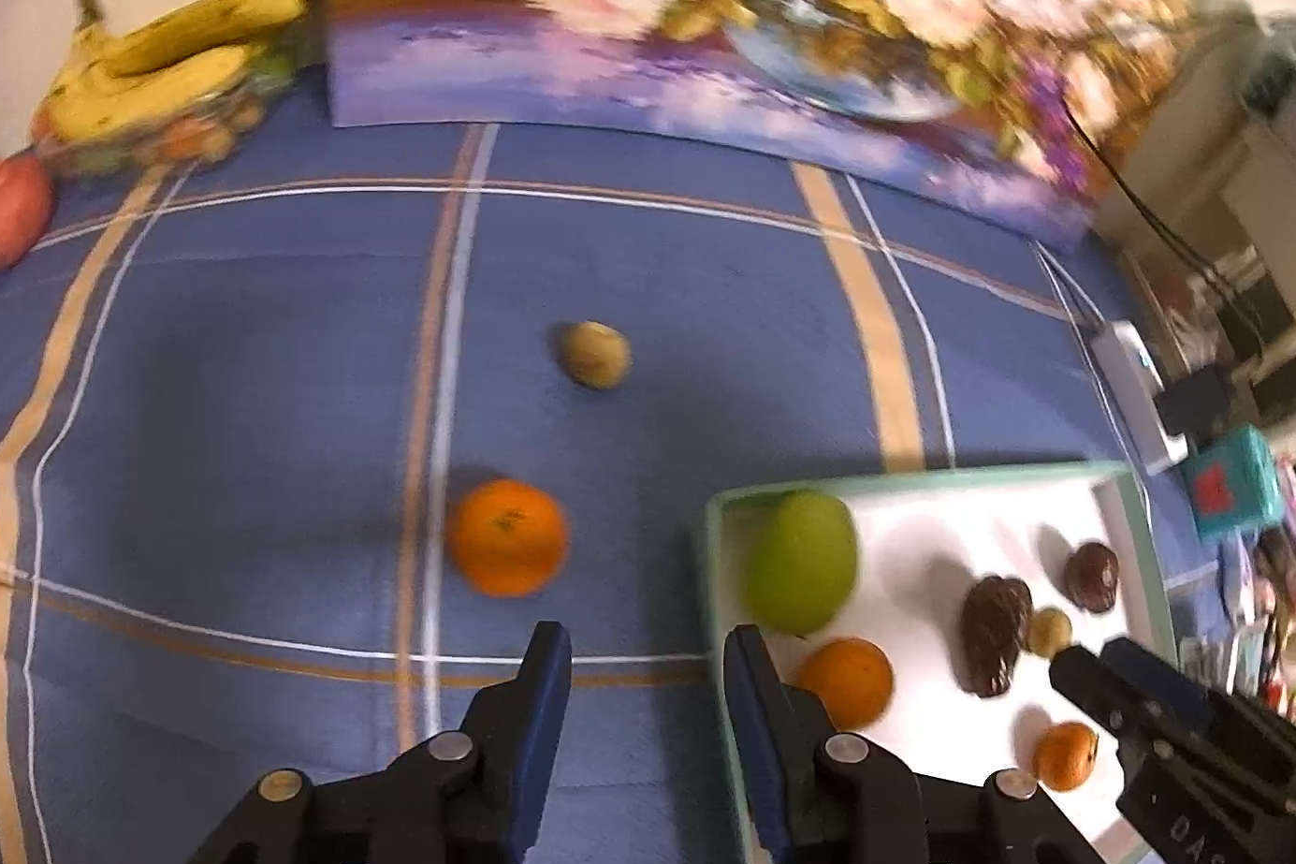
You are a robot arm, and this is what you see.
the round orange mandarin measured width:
0.04 m.
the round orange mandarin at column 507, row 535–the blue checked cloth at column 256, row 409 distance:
0.12 m.
